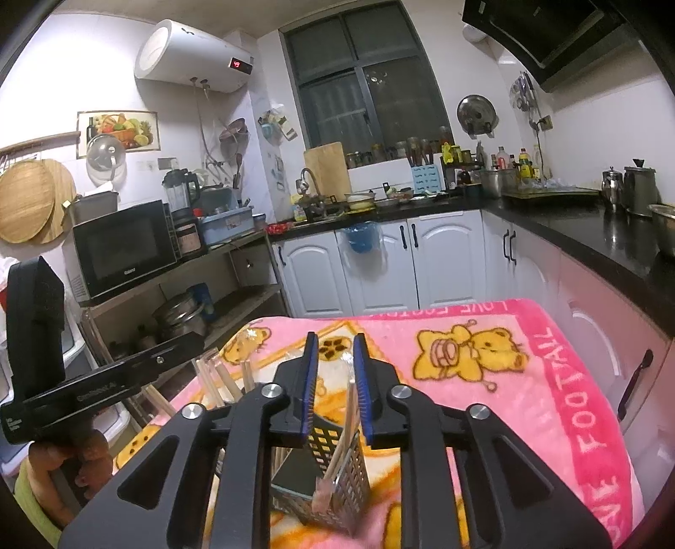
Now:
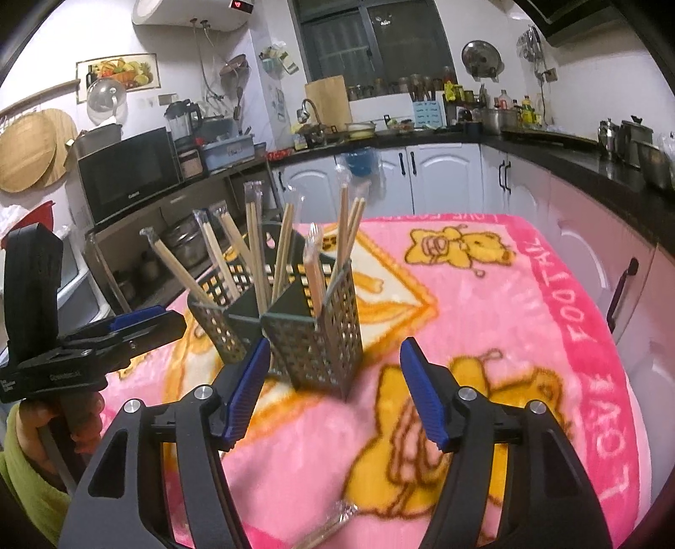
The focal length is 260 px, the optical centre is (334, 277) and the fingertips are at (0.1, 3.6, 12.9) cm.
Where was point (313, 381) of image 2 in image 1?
[320, 522]
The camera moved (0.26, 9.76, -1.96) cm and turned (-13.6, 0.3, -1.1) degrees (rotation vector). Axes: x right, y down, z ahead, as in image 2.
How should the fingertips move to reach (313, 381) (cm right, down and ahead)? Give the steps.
In image 1: (320, 522)
Lens distortion: too large to triangulate
Estimated depth ≈ 25.1 cm
Right of the camera ≈ -2.2 cm
Down from the camera ≈ 10.7 cm
From the fingertips = (right, down, depth) − fingertips = (-2.2, 10.7, 25.1) − (0.1, 3.6, 12.9) = (-2.3, 7.1, 12.2) cm
Would closing now pinch that exact spot? no
